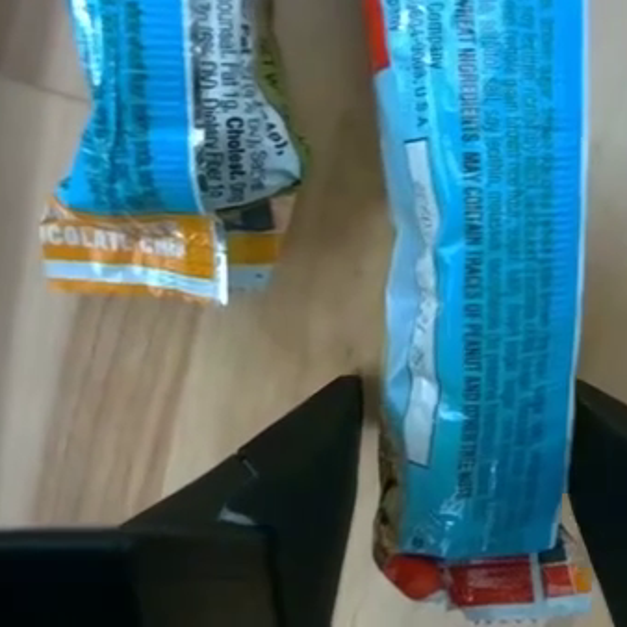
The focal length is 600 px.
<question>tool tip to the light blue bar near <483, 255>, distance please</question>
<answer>3.9 cm.</answer>
